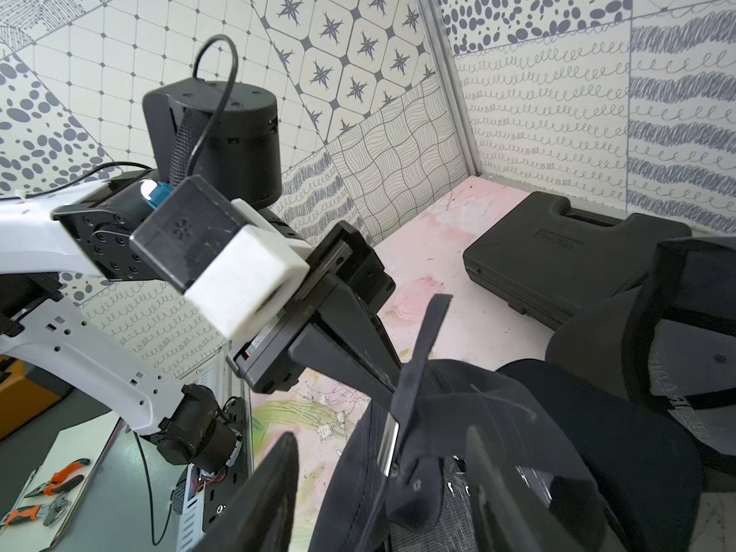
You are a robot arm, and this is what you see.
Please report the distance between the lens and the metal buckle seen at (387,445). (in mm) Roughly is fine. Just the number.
140
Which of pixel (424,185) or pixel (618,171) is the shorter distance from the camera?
pixel (618,171)
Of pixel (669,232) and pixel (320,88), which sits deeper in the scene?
pixel (320,88)
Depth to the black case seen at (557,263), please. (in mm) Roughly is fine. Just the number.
417
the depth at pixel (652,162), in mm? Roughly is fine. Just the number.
441
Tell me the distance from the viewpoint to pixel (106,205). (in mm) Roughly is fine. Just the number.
220
